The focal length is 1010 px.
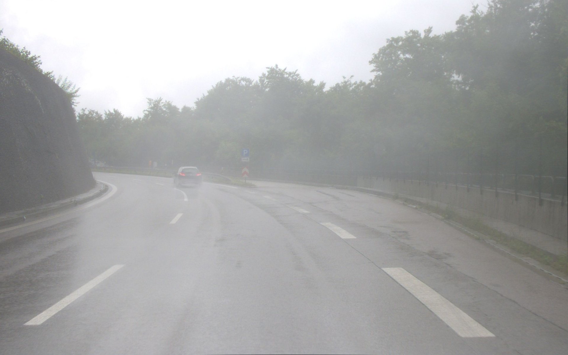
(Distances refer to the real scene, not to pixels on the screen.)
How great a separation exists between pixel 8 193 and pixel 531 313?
2416 centimetres

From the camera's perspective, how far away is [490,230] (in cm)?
2236

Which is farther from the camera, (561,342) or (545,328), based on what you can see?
(545,328)

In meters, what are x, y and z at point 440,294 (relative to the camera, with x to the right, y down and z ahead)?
(1.84, 1.38, 11.72)

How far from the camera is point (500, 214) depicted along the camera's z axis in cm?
2656

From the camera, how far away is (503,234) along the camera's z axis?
2069cm

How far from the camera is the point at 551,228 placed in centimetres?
1969

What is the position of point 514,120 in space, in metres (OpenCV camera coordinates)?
(12.67, -2.91, 55.30)

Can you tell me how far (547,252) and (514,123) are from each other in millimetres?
41674

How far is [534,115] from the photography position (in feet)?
151

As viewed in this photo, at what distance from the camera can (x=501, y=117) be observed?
54.1 meters

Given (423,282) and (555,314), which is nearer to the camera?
(555,314)

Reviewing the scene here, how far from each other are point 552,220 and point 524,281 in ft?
22.6

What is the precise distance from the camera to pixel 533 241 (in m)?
17.4

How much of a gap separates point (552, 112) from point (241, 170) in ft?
108

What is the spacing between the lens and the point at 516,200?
24.1m

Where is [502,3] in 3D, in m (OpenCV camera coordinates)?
(15.30, -11.77, 70.40)

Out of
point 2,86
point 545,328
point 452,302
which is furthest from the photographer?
point 2,86

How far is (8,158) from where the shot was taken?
3336 centimetres

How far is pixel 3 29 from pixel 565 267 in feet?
96.3

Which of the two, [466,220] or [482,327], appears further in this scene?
[466,220]

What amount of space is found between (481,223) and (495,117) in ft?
106

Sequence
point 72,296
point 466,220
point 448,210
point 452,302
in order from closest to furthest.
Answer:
point 452,302, point 72,296, point 466,220, point 448,210
